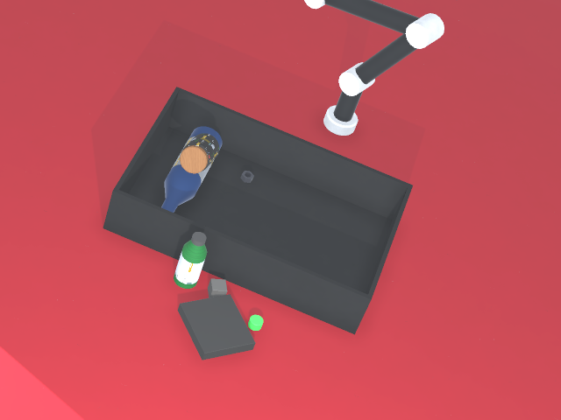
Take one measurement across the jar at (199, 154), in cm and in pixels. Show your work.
Physical span ≈ 6.6 cm
Endpoints: (188, 143), (209, 164)
Span in the image = sqrt((209 - 188)^2 + (164 - 143)^2) = 30 px
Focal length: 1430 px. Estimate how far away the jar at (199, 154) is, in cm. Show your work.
Depth = focal length * physical span / span in the image = 1430 * 6.6 / 30 = 314.6 cm
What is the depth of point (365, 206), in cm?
340.2
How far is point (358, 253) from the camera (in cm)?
329.7
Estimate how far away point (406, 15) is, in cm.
331.5
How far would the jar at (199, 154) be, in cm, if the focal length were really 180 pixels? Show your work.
Depth = focal length * physical span / span in the image = 180 * 6.6 / 30 = 39.6 cm
